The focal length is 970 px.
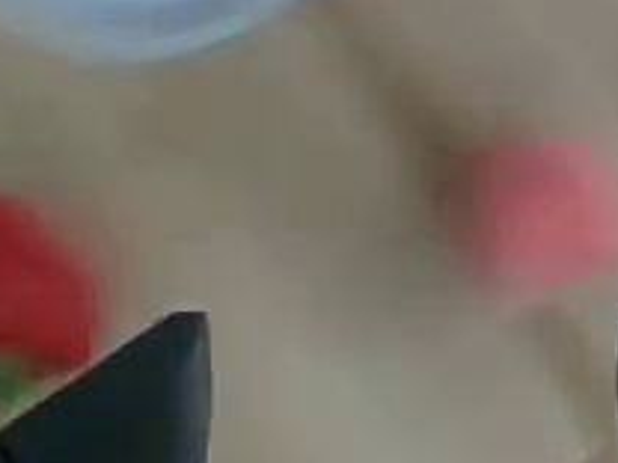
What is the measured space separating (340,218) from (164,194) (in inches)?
1.38

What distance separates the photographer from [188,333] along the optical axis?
0.100 meters

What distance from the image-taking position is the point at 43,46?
18.3cm

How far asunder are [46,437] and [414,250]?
0.130 meters

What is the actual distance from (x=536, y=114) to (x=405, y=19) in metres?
0.033

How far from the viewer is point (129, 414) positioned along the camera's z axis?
8.0cm

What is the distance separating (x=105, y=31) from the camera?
184 mm

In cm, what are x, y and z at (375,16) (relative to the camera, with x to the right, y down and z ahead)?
(1.3, -4.2, 18.8)

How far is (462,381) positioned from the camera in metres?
0.205

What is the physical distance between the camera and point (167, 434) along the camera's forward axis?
8.6cm

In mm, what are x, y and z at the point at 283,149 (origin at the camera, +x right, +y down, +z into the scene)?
(-5, -16, 191)

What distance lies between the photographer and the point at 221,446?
20.3cm

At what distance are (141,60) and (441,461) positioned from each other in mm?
104

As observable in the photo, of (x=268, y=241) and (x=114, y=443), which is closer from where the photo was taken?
(x=114, y=443)

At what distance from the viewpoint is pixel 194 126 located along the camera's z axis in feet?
0.620

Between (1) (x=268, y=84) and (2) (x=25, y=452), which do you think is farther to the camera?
(1) (x=268, y=84)

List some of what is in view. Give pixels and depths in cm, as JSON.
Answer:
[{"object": "red strawberry", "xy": [10, 289], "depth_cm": 16.9}]
